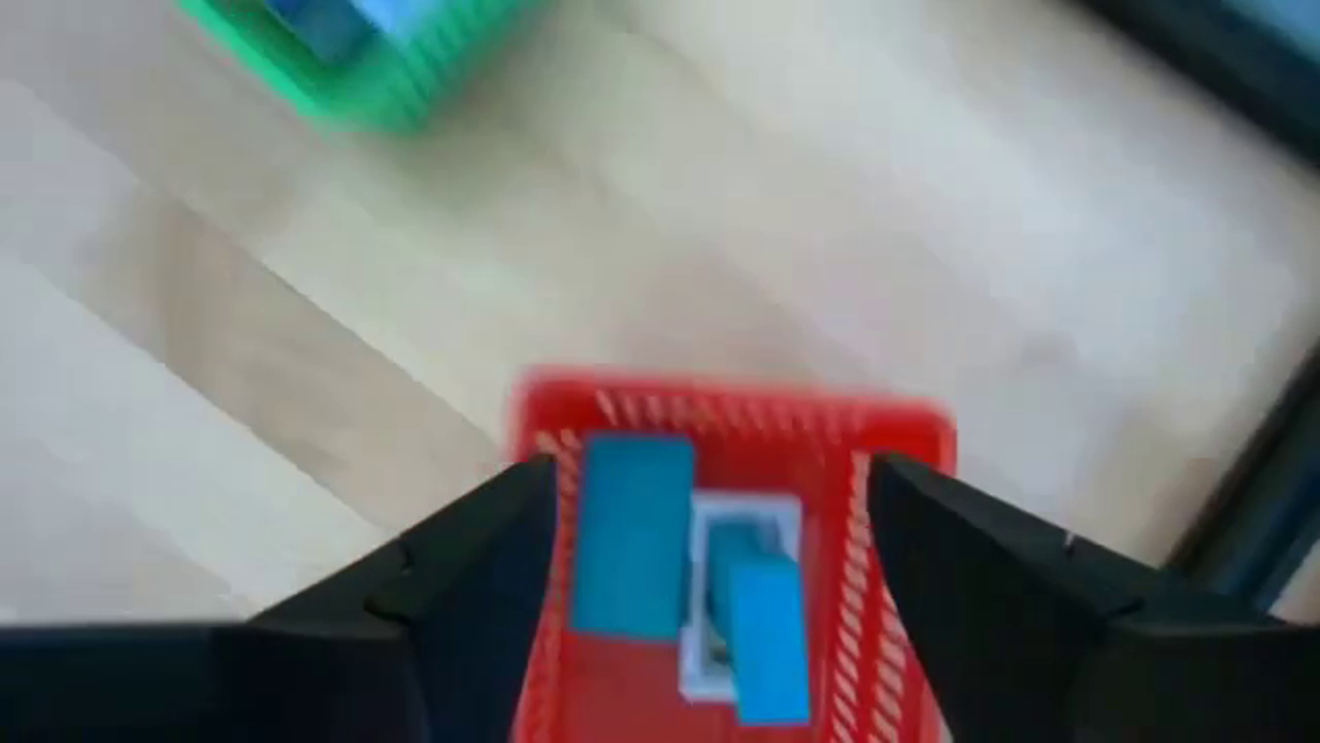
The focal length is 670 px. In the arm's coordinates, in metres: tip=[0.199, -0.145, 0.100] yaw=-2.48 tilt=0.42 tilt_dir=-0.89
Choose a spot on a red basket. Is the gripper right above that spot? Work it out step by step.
Red basket: pixel (780, 440)
Spot straight below the gripper: (695, 447)
Error right in the image ~ 0.028 m
Error up in the image ~ 0.001 m
Image right, in the arm's axes = (cos(yaw), sin(yaw)) = (cos(-2.48), sin(-2.48)) = (-0.789, -0.614)
Image up, in the arm's axes = (-sin(yaw), cos(yaw)) = (0.614, -0.789)
Move = error right * image right + error up * image up = 0.028 * (-0.789, -0.614) + 0.001 * (0.614, -0.789) = (-0.021, -0.018) m
Target = tip + move = (0.199, -0.145) + (-0.021, -0.018) = (0.178, -0.163) m
Length of the move = sqrt((-0.021)**2 + (-0.018)**2) = 0.028 m
Lined up (within 0.02 m)? 0.028 >= 0.02, so no
